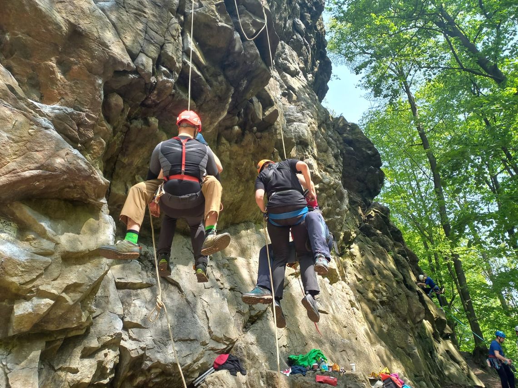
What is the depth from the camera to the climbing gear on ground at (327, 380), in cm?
533.2
